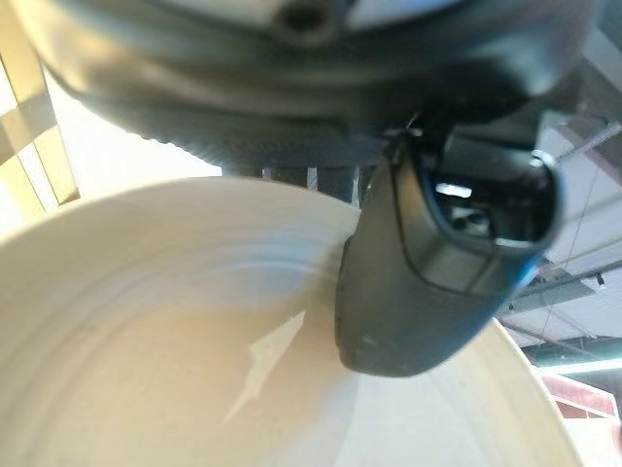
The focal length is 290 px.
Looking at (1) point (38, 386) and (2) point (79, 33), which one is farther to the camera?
(1) point (38, 386)

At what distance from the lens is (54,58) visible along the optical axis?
2.38 inches

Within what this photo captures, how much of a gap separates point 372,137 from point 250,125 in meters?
0.028

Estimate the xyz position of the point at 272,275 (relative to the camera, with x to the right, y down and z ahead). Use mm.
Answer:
(-18, 10, 101)

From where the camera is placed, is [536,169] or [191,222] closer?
[536,169]

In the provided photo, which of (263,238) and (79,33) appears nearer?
(79,33)

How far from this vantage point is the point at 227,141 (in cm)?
7.1

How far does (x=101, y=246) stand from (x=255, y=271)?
0.145ft

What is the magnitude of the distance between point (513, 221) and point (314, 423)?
3.21 inches

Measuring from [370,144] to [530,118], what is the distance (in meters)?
0.033

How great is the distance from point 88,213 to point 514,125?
106 mm

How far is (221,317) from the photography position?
0.101m

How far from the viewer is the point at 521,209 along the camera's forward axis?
2.43 inches

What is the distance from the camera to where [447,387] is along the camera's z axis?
4.02 inches

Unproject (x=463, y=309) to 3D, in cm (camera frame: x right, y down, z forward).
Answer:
(2.9, 1.3, 6.3)

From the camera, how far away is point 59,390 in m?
0.083

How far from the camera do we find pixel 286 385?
0.098 meters

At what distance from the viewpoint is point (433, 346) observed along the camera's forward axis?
74 mm

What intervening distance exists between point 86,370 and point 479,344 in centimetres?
12.3

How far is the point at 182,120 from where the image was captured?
0.221ft

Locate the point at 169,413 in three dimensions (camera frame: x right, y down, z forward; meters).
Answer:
(-0.046, 0.050, 0.088)
